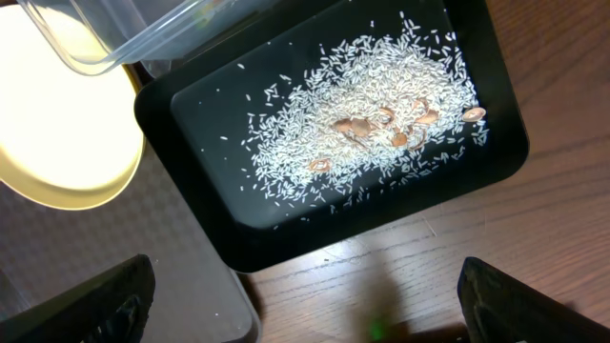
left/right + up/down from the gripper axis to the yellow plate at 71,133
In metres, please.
0.230 m to the left, 0.022 m down
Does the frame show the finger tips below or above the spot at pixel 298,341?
Above
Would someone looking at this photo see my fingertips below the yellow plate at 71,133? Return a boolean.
True
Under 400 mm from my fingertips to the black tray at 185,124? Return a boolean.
True
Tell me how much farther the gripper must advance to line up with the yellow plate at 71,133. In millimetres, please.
Approx. 217 mm
